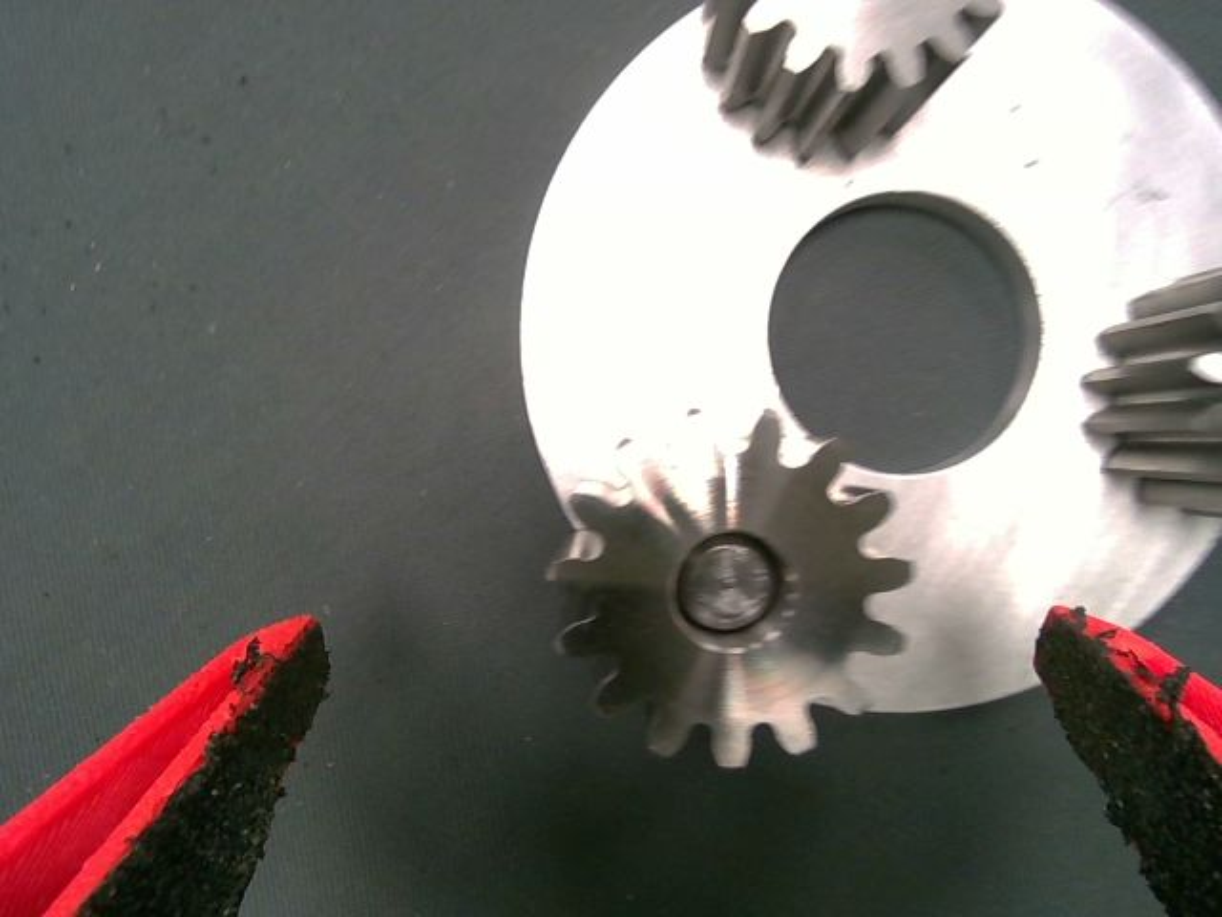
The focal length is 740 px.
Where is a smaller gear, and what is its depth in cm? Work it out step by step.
Location: (718, 572)
Opposite edges: (626, 485), (852, 711)
Size in the image = √((852 − 626)² + (711 − 485)²) = 320 px
True size ≈ 4.4 cm
Distance from the camera = focal length × true size ÷ size in the image = 740 × 4.4 ÷ 320 = 10.2 cm
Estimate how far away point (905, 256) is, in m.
0.14
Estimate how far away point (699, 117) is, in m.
0.13
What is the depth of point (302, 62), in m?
0.14
